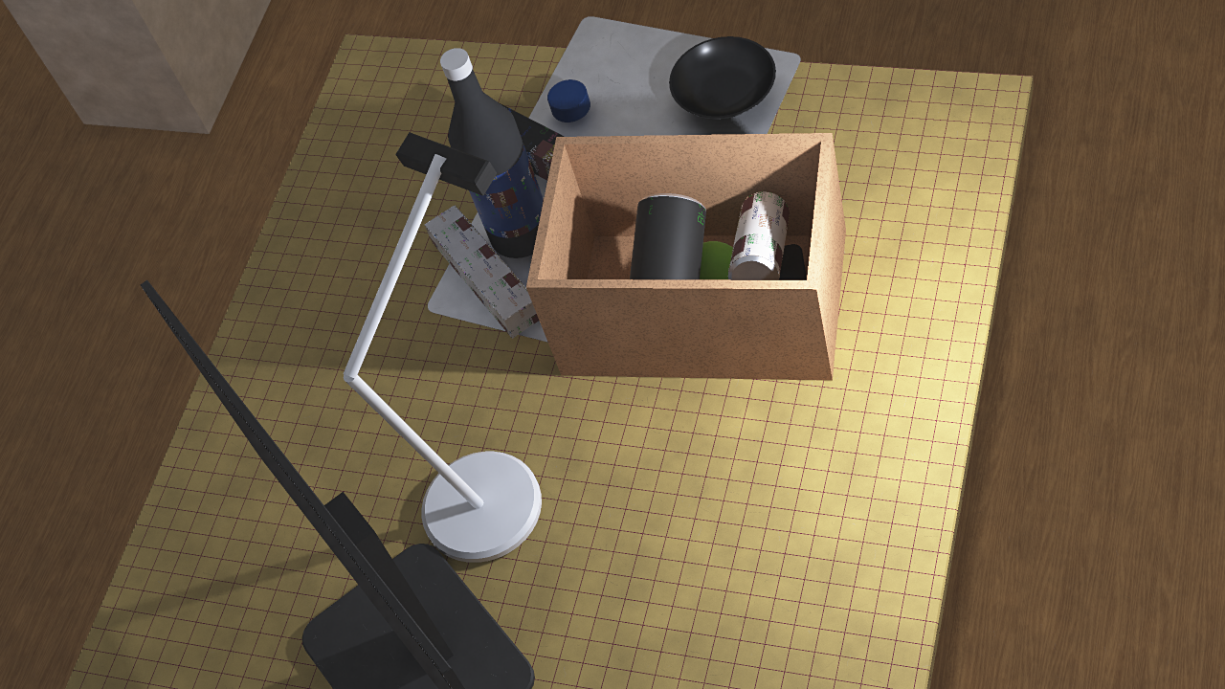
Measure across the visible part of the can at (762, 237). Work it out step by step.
Physical size ≈ 5.0 cm
Edge pixels: (736, 233), (783, 241)
Size in pixels = √((783 − 736)² + (241 − 233)²) = 48 px
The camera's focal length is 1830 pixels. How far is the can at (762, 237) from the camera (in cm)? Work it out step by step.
Depth = focal length × physical size / size in pixels = 1830 × 5.0 / 48 = 190.6 cm
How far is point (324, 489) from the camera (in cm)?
200.3
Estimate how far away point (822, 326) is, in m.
1.87
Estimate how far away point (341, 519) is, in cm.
164.3
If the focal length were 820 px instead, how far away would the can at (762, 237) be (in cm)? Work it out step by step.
Depth = focal length × physical size / size in pixels = 820 × 5.0 / 48 = 85.4 cm
